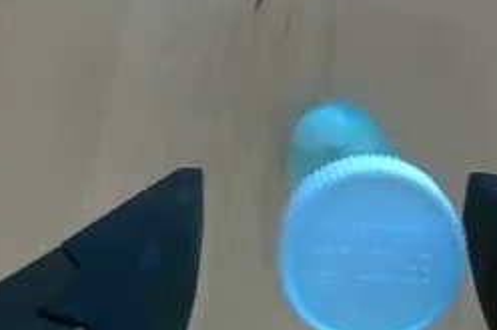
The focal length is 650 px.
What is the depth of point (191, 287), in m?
0.096
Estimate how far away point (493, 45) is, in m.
0.143
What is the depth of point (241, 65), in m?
0.144
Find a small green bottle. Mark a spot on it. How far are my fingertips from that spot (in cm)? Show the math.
Where the fingertips would meet: pixel (338, 204), depth ≈ 11.0 cm
Small green bottle: pixel (363, 235), depth ≈ 8.7 cm
Forward = object depth − fingertip depth = 8.7 − 11.0 = -2.3 cm
Right of the fingertips ≈ 0.1 cm
Down from the fingertips ≈ 0.0 cm
Total distance = √(forward² + right² + down²) = √((-2.3)² + 0.1² + 0.0²) = 2.3 cm
